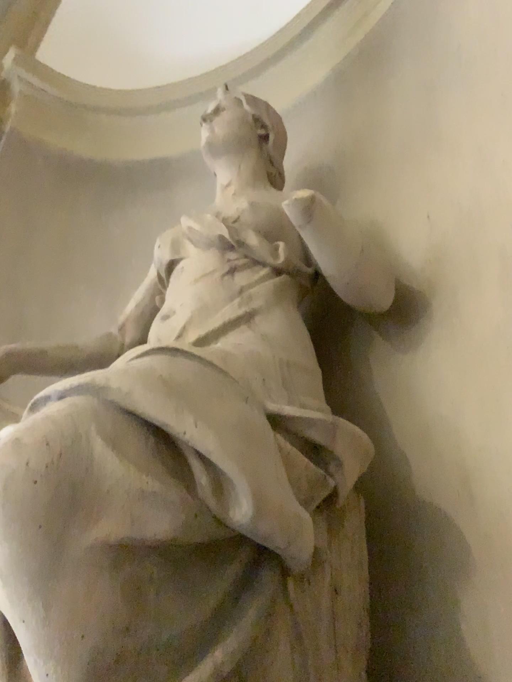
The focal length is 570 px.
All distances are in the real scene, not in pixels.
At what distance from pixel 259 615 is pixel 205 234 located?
1.32 m

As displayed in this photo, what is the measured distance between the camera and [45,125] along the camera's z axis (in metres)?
3.84

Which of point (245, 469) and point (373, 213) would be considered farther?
point (373, 213)

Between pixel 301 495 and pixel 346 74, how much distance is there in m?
2.52

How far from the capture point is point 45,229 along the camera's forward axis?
11.5 ft

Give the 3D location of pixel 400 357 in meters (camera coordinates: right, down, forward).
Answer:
(0.52, 0.06, 2.09)

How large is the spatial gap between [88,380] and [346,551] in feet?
2.82

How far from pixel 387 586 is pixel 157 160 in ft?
10.1

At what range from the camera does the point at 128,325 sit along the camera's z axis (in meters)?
2.44

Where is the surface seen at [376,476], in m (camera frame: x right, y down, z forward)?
(0.41, 0.48, 1.99)

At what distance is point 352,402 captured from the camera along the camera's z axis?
2.21 meters

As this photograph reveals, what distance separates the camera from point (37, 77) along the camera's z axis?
385cm

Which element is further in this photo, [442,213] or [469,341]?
[442,213]

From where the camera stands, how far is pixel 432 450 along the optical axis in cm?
182

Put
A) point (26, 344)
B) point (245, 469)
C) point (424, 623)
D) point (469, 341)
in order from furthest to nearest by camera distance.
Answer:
point (26, 344) → point (469, 341) → point (424, 623) → point (245, 469)

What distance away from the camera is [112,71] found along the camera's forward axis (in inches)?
167

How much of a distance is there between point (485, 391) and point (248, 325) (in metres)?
0.74

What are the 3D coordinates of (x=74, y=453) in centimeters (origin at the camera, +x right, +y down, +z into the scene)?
(-35, 22, 109)

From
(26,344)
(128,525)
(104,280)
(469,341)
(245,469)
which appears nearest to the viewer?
(128,525)

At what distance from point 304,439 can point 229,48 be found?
11.8 feet

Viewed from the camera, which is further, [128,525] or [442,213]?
[442,213]

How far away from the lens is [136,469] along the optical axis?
3.68 feet

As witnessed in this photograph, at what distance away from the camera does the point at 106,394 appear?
3.90 ft
